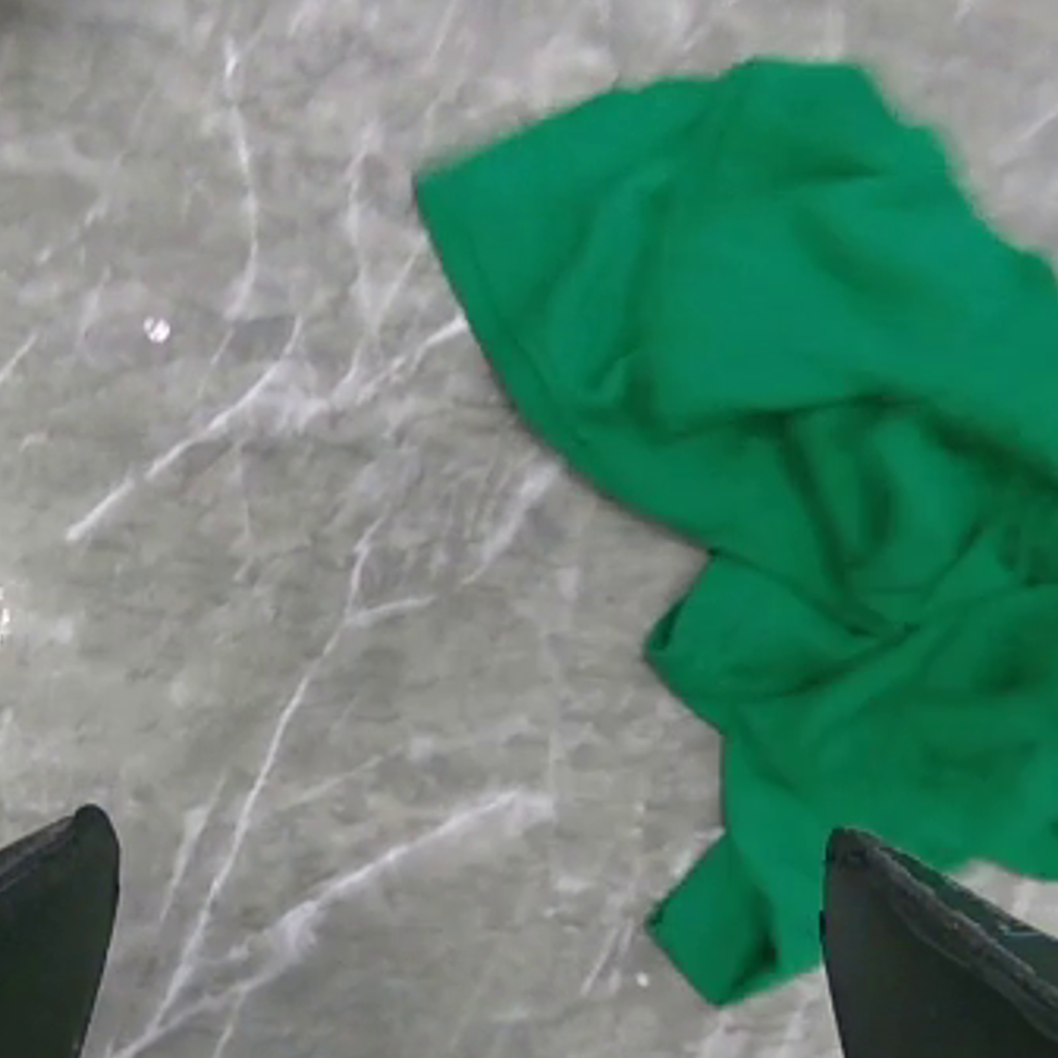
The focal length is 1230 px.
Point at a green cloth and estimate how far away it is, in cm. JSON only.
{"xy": [974, 620], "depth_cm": 44.3}
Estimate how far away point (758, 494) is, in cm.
42.1
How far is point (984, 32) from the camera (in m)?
0.493
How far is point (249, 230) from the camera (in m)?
0.368
